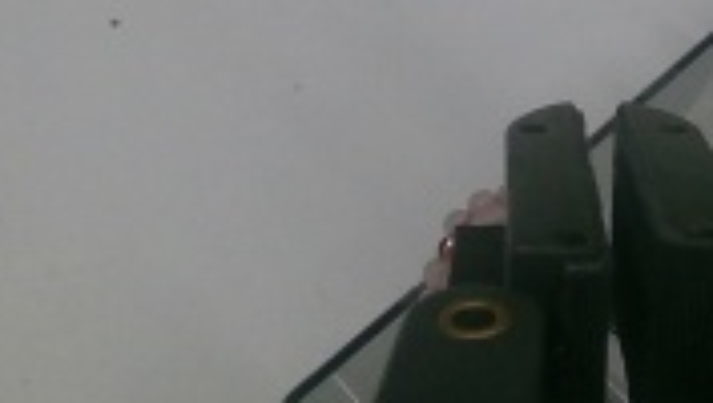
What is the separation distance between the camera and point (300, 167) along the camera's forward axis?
21.1cm

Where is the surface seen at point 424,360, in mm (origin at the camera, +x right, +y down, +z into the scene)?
(5, 12, 68)

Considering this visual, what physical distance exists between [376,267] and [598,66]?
0.079 metres

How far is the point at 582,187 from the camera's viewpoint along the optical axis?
0.085 m

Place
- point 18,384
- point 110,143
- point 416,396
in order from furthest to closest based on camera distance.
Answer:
point 110,143 > point 18,384 > point 416,396

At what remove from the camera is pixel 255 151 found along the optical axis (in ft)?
0.699

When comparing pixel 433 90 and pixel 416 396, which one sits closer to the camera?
pixel 416 396

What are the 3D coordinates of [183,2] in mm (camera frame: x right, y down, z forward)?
(-43, -52, 231)

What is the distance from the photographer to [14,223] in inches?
8.18

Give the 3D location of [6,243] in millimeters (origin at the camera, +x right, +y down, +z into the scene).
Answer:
(-74, 8, 206)

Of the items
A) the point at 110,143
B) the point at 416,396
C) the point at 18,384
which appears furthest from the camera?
the point at 110,143

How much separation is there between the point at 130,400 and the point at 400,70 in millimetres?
97

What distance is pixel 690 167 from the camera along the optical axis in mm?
83

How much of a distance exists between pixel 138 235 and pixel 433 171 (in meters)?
0.067

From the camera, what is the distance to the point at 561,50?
0.222m

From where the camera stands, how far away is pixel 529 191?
0.278 ft

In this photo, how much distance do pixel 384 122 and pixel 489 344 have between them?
15.0 cm

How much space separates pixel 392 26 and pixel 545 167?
0.474ft

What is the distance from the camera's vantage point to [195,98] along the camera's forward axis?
21.9 cm

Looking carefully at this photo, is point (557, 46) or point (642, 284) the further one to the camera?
point (557, 46)

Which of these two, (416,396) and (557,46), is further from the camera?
(557,46)

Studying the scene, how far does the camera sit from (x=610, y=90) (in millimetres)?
217

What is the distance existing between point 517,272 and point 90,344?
0.457 feet
